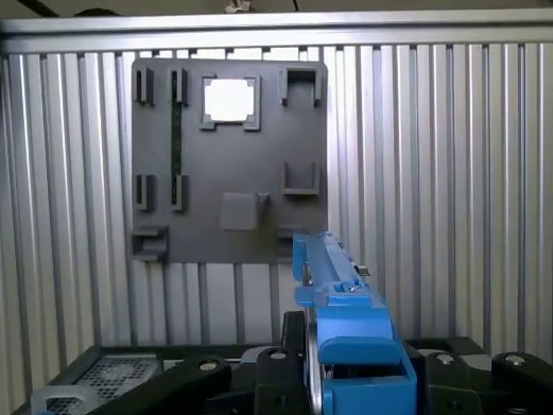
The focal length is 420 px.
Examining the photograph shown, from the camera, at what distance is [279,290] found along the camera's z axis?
46.3 centimetres

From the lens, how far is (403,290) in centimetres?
45.8

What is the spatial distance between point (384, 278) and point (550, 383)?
1.208ft

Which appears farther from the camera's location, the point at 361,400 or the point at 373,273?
the point at 373,273

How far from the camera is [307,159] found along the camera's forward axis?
1.465 ft

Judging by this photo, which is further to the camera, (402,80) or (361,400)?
(402,80)

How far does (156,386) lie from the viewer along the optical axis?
9.8 centimetres

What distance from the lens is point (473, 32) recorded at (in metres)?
0.44

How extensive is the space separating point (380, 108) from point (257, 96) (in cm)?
13.3

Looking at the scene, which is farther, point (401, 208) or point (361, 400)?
point (401, 208)

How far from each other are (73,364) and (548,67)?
0.59 meters

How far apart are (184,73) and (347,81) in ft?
0.56

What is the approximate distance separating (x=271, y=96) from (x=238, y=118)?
0.04m

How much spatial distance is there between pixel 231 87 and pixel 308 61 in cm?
8.5

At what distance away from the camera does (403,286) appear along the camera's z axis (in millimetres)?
458

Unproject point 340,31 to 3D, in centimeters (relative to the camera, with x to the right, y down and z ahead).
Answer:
(6.9, -19.1, 44.8)

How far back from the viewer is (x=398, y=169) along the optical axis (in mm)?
451

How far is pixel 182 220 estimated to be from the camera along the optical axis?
45.5cm

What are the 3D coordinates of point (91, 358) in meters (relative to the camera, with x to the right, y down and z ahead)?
(-0.191, 0.156, 0.445)

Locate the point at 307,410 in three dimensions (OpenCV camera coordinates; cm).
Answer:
(0.6, 4.2, 8.6)

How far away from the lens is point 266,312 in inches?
18.27
